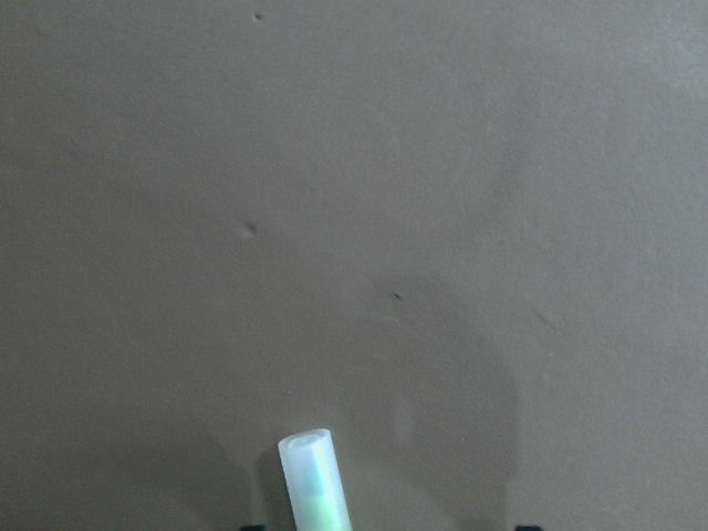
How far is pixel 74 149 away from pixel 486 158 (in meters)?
0.129

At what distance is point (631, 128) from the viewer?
0.158 m

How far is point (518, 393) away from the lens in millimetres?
158

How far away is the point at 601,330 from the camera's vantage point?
15.7 cm

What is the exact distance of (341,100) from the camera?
0.526ft

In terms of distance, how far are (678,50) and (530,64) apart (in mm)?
45

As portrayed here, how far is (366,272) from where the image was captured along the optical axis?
16.0 cm

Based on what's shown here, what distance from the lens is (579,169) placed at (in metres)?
0.158

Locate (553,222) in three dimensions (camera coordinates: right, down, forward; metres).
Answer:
(0.061, -0.014, 0.158)

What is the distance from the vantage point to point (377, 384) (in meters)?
0.159

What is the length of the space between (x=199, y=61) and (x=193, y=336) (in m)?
0.087

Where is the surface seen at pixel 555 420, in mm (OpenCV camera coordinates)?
(62, 47, 157)

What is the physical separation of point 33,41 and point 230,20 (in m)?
0.063

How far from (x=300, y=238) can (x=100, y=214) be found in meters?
0.064

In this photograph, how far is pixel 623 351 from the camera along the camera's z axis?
15.7 cm

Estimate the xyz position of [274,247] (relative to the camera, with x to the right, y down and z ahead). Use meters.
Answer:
(-0.025, -0.007, 0.161)

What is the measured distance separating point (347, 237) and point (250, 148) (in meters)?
0.041

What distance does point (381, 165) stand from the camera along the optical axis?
0.160 meters
